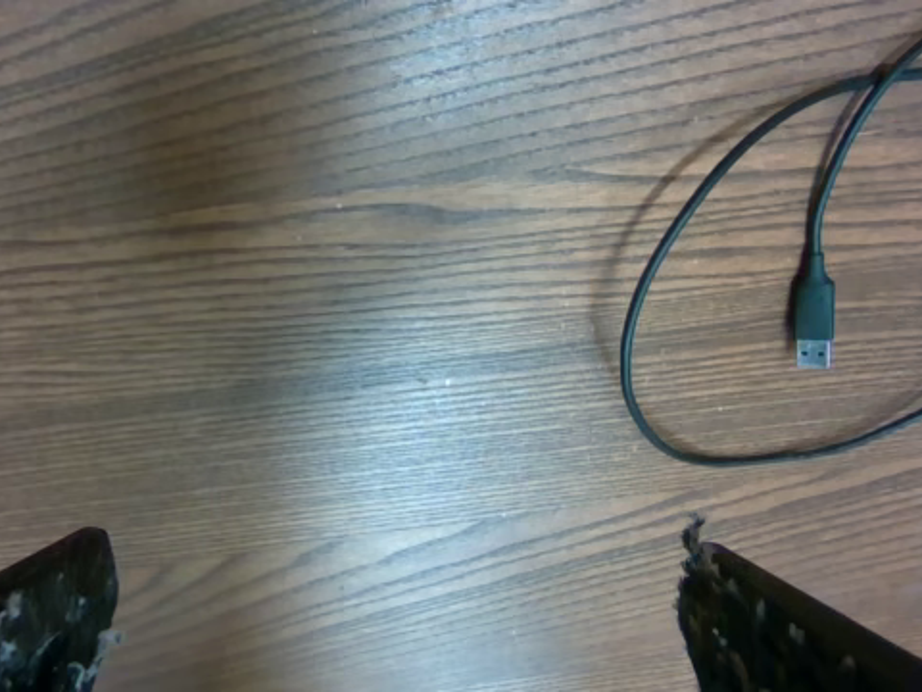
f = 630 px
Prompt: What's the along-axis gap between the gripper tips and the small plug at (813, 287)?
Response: 170 mm.

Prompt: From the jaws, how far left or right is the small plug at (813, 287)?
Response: 168 mm right.

